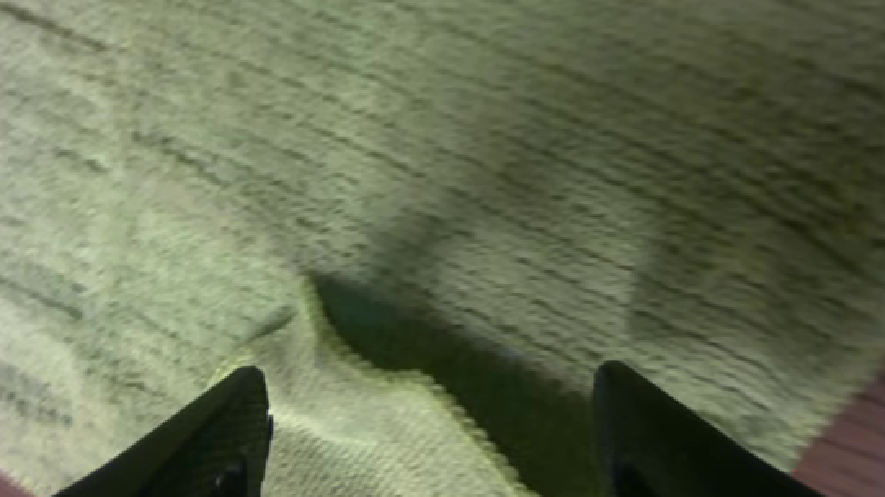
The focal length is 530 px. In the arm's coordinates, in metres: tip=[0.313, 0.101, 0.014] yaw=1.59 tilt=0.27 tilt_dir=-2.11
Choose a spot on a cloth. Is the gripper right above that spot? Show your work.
Cloth: at (565, 134)
Where the gripper would land: (450, 330)
Offset right in the image ≈ 0.022 m
Offset up in the image ≈ 0.046 m
Image right, in the arm's axes = (cos(yaw), sin(yaw)) = (cos(1.59), sin(1.59)) = (-0.019, 1.000)
Image up, in the arm's axes = (-sin(yaw), cos(yaw)) = (-1.000, -0.019)
Move = offset right × image right + offset up × image up = 0.022 × (-0.019, 1.000) + 0.046 × (-1.000, -0.019) = (-0.046, 0.021) m
Goal = tip + move = (0.313, 0.101) + (-0.046, 0.021) = (0.267, 0.122) m
Distance to move = √((-0.046)² + 0.021²) = 0.051 m
Lined up (within 0.02 m)? 0.051 ≥ 0.02, so no
